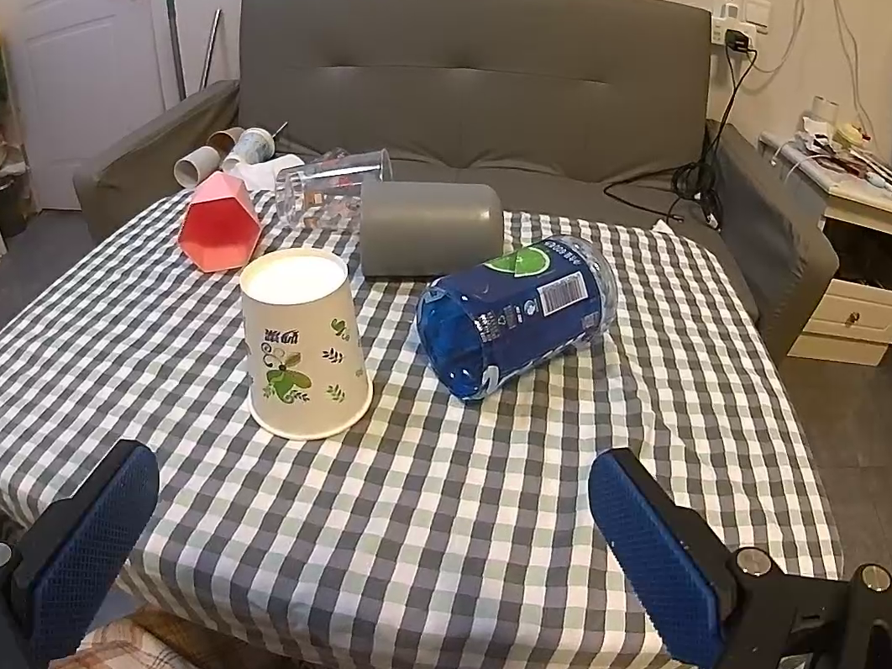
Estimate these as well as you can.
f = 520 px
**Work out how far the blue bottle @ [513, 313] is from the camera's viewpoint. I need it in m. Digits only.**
0.257

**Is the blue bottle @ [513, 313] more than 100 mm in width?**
no

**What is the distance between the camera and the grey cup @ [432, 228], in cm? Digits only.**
35.5

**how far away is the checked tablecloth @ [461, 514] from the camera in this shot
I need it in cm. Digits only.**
22.3

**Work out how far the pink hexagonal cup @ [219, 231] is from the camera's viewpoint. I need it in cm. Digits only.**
39.5

